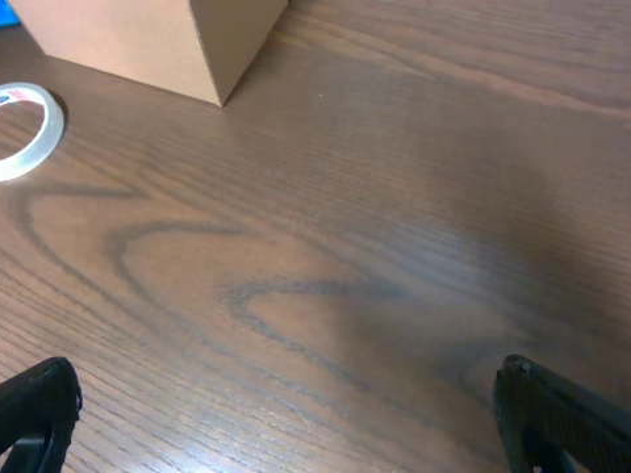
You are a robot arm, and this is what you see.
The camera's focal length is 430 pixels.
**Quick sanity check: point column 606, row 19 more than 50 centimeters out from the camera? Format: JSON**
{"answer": false}

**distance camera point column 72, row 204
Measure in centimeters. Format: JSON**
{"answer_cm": 30.6}

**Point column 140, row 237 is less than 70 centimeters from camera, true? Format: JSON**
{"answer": true}

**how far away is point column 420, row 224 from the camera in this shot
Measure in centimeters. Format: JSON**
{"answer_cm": 29.4}

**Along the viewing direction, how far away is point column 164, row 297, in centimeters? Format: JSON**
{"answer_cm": 27.5}

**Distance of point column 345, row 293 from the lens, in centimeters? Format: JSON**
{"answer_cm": 27.5}

